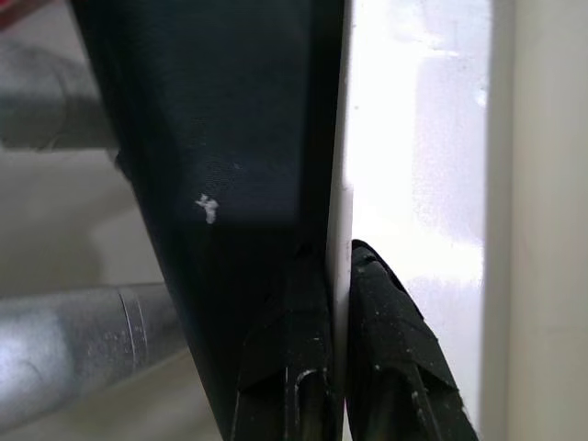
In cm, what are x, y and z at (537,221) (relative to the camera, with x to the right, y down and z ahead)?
(9.6, 0.2, 14.8)

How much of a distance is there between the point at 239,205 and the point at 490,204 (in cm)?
10.3

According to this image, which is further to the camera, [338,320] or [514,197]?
[514,197]

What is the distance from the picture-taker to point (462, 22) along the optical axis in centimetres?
16.6

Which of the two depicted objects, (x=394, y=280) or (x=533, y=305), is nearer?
(x=394, y=280)

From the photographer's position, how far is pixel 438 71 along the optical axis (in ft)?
0.528

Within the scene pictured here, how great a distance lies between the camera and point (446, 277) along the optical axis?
0.151m

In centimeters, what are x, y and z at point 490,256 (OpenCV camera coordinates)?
(8.0, 1.6, 15.4)

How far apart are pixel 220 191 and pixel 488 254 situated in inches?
4.37

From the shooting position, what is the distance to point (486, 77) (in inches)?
6.52

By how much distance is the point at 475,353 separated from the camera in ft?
0.478

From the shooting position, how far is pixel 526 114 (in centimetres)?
15.9

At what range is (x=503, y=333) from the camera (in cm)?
14.8

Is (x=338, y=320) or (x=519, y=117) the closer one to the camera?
(x=338, y=320)

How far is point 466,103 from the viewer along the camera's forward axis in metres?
0.163

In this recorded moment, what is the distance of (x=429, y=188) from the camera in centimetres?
15.4

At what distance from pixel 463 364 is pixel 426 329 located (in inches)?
3.73

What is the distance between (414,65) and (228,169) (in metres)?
0.092

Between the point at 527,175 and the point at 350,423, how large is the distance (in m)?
0.134

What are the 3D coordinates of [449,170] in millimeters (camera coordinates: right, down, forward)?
(65, -20, 157)
